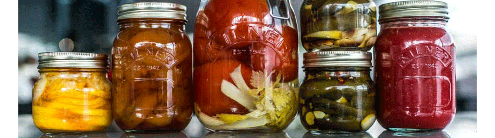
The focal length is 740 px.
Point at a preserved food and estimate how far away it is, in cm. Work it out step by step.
Pixel: (338, 92)
Edge pixels: (336, 131), (338, 51)
Apparent span = sqrt((338 - 336)^2 + (131 - 51)^2) = 80 px
Physical span ≈ 8.7 cm
Distance from the camera = focal length * physical span / apparent span = 740 * 8.7 / 80 = 80.5 cm
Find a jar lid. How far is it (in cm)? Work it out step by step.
Pixel: (337, 59)
Edge pixels: (304, 59), (371, 58)
Apparent span = sqrt((371 - 304)^2 + (59 - 58)^2) = 67 px
Physical span ≈ 7.3 cm
Distance from the camera = focal length * physical span / apparent span = 740 * 7.3 / 67 = 80.6 cm
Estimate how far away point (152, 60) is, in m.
0.80
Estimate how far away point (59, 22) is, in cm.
98.2
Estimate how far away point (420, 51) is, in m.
0.81
